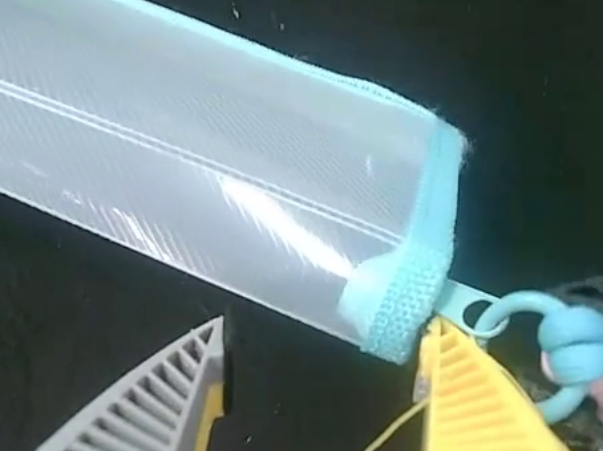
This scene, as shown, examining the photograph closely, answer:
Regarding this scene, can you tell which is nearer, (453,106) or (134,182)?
(134,182)

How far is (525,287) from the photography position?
22.9cm

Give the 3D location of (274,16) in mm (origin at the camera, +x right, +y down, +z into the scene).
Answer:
(-12, -91, 269)

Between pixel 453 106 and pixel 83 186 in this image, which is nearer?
pixel 83 186

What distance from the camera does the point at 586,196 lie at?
0.241m

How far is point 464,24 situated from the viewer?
268 millimetres

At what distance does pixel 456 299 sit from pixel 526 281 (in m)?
0.110

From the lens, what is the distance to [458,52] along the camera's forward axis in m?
0.263

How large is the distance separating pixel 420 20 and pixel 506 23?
3.7 centimetres

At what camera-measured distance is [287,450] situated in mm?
208

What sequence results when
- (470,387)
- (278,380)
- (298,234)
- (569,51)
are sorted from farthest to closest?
(569,51) → (278,380) → (298,234) → (470,387)

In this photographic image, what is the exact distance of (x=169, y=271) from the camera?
230 mm

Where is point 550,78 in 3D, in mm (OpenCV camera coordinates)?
(104, -61, 259)

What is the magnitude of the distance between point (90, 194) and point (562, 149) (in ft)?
0.605

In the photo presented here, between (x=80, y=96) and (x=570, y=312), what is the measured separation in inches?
5.37

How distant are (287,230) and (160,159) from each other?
1.57 inches

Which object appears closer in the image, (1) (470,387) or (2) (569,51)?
(1) (470,387)

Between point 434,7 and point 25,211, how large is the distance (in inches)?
7.58

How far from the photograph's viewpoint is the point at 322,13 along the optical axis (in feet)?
0.885

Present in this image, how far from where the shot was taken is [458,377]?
10.3 cm

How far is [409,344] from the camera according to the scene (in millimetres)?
131

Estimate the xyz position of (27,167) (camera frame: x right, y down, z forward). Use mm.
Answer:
(-76, -16, 168)

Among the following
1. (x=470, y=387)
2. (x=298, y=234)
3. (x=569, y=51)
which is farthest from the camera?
(x=569, y=51)
